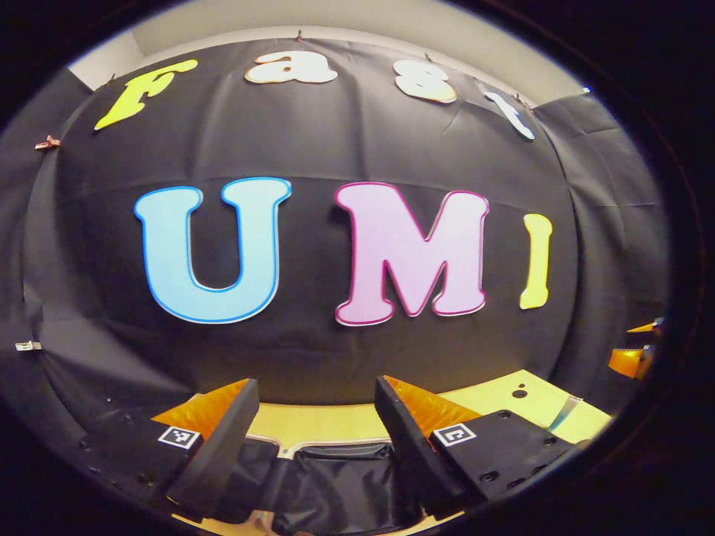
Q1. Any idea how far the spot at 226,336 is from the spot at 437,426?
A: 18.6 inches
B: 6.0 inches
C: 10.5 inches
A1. A

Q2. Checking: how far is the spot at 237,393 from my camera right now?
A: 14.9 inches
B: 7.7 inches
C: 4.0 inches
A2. C

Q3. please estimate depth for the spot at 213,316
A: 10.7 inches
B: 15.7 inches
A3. B

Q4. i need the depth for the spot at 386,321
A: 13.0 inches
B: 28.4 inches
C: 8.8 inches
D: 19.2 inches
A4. D

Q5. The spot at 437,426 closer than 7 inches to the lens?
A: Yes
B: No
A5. A

